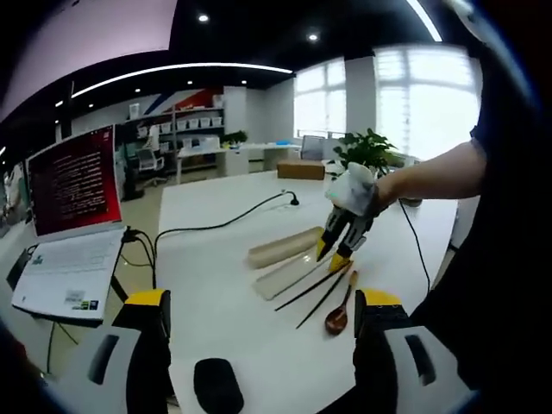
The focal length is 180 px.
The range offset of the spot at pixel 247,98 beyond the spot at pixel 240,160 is 2.08 metres.
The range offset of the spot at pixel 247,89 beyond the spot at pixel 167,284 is 4.64 metres.
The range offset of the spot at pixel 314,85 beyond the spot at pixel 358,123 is 0.72 metres.
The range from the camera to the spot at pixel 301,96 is 3.86 metres.
